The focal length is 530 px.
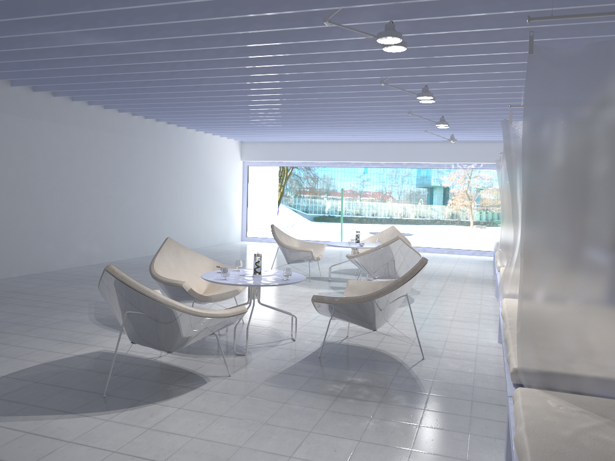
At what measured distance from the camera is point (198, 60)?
18.1ft

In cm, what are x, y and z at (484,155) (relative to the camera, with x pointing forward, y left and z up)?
(1130, -375, 159)

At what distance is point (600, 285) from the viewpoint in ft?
7.40

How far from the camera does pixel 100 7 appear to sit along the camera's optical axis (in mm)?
3788

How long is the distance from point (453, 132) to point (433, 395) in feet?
25.3

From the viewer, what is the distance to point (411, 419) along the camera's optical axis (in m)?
2.85

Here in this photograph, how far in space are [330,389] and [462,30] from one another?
278cm

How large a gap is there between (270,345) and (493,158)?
8577 mm

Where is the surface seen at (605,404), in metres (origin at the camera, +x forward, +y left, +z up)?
(2.08, -1.16, -0.68)

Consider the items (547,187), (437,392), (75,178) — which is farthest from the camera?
(75,178)

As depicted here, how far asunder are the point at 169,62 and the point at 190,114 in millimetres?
3561

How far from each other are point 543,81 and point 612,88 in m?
0.27

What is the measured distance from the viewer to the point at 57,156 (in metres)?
7.58

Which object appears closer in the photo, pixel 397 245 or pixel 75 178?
pixel 397 245

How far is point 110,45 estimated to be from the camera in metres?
5.03

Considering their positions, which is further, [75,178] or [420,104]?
[75,178]

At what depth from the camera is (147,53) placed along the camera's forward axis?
5.30m

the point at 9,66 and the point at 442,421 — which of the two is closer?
the point at 442,421

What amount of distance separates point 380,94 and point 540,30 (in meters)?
2.68

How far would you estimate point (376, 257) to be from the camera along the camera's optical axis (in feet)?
20.4

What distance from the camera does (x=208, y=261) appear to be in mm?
5069

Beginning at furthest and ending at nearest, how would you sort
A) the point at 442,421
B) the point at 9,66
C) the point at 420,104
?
the point at 420,104 > the point at 9,66 > the point at 442,421

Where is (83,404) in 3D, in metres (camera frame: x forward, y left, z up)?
(2.91, 1.22, -0.95)
